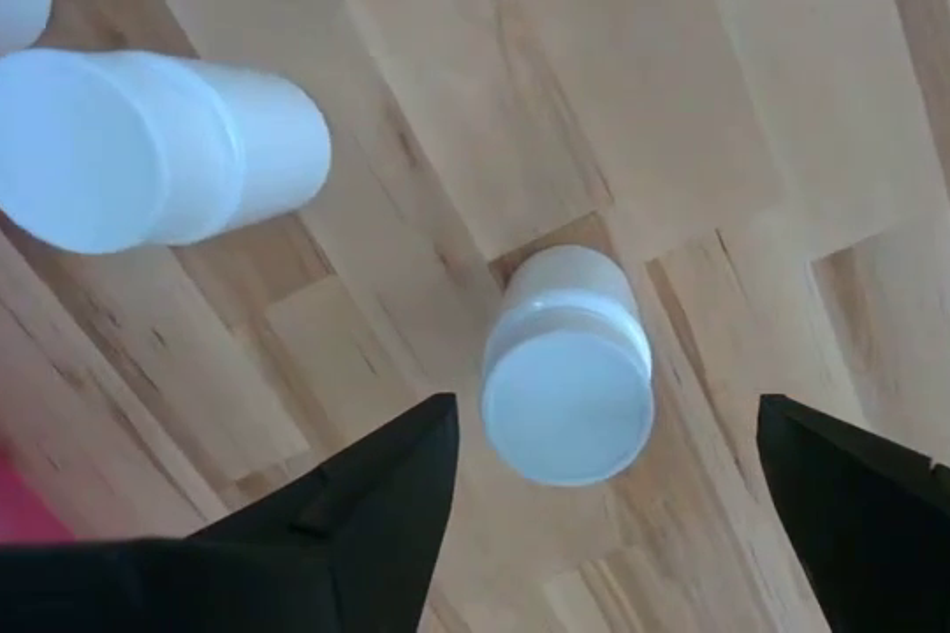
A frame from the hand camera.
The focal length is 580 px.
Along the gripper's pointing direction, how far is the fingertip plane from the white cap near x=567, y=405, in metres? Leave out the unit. 0.006
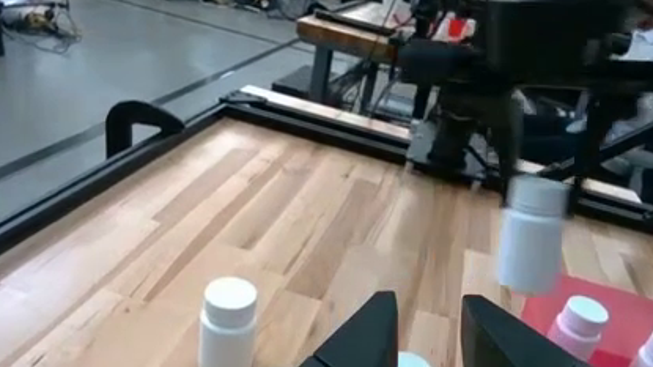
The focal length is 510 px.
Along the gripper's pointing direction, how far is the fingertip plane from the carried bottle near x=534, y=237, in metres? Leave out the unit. 0.199
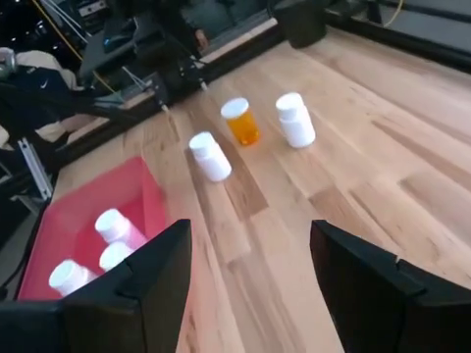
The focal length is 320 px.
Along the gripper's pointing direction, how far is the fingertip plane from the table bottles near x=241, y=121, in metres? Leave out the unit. 0.392
